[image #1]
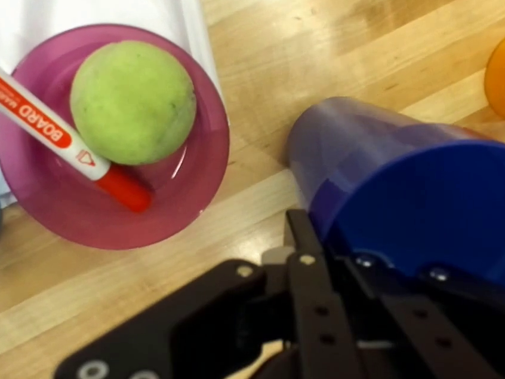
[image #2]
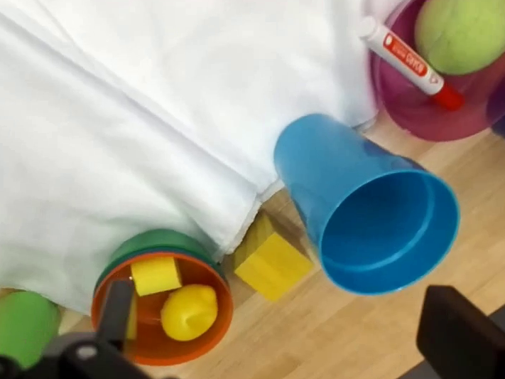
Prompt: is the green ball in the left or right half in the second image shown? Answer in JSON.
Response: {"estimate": "right"}

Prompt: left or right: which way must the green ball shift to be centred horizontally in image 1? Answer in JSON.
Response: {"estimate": "right"}

